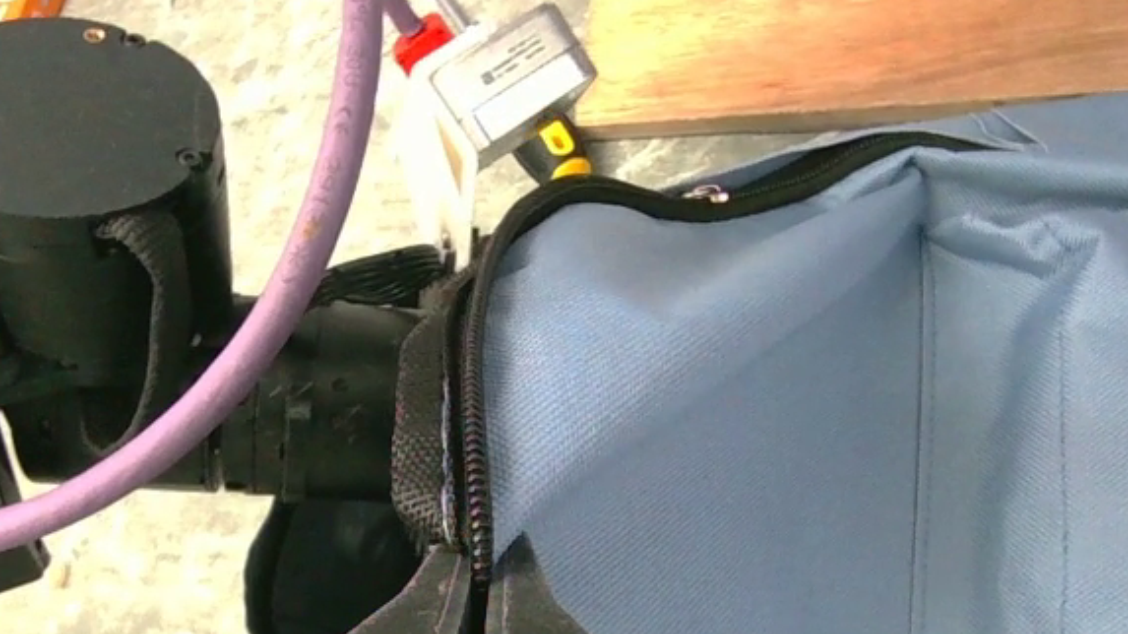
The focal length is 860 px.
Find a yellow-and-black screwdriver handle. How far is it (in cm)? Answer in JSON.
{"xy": [556, 152], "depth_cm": 38.3}
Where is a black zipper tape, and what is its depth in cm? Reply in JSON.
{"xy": [752, 201], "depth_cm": 22.2}
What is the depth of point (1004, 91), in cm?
33.5
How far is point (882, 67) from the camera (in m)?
0.35
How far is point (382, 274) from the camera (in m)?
0.24
